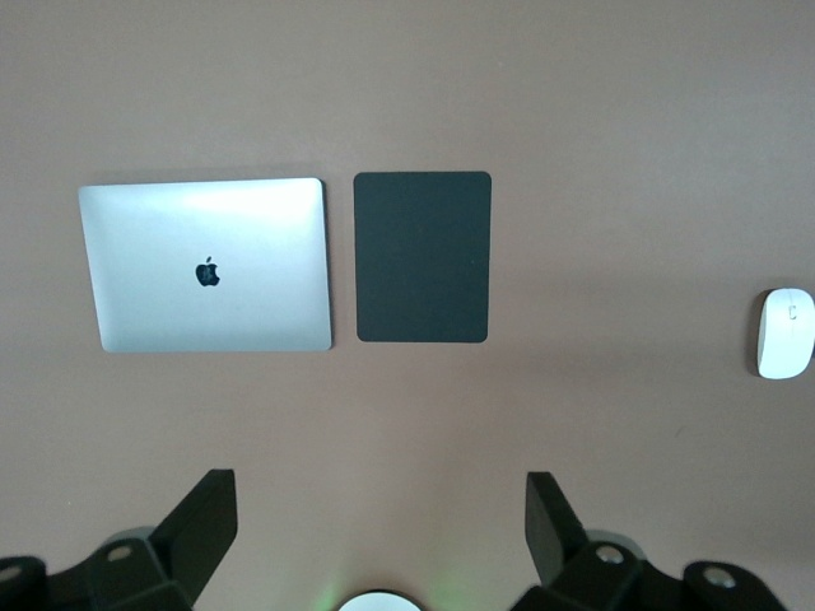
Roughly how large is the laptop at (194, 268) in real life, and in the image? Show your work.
Real size ≈ 30.5 cm
Edge pixels: (90, 272), (326, 264)
Size in the image = √((326 − 90)² + (272 − 264)²) = 236 px
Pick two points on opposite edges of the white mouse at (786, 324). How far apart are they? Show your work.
Real size ≈ 11.0 cm
Edge pixels: (786, 288), (786, 377)
Size in the image = 377 − 288 = 89 px
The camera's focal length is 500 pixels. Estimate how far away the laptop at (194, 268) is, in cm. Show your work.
Distance = focal length × real size ÷ size in the image = 500 × 30.5 ÷ 236 = 64.6 cm
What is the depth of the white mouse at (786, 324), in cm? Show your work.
Distance = focal length × real size ÷ size in the image = 500 × 11.0 ÷ 89 = 61.8 cm
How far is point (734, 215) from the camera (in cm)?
57.9
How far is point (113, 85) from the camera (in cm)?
58.0
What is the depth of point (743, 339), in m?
0.609
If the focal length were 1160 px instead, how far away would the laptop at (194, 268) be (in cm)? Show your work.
Distance = focal length × real size ÷ size in the image = 1160 × 30.5 ÷ 236 = 149.9 cm
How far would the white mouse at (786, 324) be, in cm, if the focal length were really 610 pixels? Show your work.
Distance = focal length × real size ÷ size in the image = 610 × 11.0 ÷ 89 = 75.4 cm
